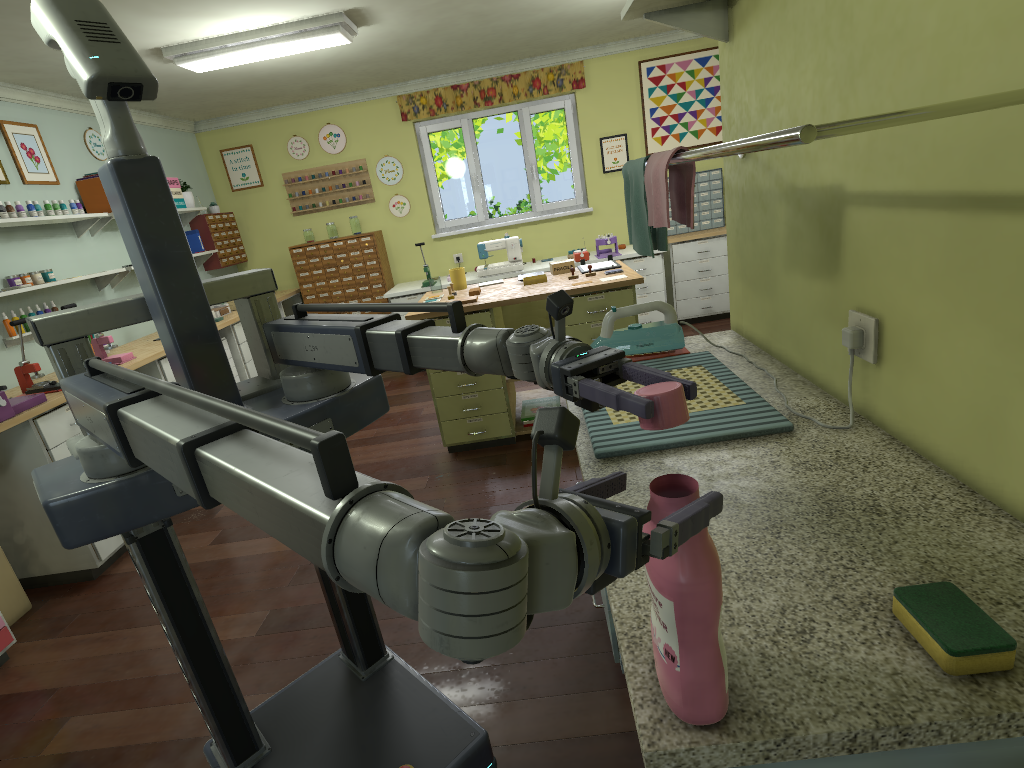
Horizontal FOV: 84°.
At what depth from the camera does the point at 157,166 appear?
3.185 ft

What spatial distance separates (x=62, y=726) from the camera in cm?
188.7

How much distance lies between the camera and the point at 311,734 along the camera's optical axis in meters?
1.384

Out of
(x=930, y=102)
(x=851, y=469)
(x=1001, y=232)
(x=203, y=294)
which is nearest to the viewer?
(x=1001, y=232)

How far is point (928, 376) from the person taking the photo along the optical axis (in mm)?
891

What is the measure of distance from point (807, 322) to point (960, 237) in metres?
0.492

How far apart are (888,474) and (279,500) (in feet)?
2.966

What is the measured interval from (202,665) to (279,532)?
1.045 m

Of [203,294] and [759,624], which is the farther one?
[203,294]

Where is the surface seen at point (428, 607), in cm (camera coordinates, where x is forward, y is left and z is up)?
(30.6, 4.5, -12.0)

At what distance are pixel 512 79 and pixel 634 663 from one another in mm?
5109

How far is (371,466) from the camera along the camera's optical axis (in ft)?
11.260

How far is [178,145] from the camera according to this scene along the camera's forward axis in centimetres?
477.7

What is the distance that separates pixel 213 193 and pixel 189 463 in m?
5.562

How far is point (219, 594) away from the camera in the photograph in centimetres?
244.6

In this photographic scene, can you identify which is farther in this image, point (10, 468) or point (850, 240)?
point (10, 468)

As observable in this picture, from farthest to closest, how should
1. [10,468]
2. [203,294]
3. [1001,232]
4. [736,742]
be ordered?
[10,468], [203,294], [1001,232], [736,742]

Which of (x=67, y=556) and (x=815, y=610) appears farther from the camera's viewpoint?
(x=67, y=556)

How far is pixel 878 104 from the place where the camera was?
0.911 m

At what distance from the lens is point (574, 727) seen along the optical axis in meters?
1.574

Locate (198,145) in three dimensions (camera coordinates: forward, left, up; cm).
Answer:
(507.8, 279.8, 212.9)

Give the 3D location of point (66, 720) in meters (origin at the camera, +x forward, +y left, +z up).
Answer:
(1.909, 1.495, -1.129)

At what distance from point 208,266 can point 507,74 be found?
303.9cm
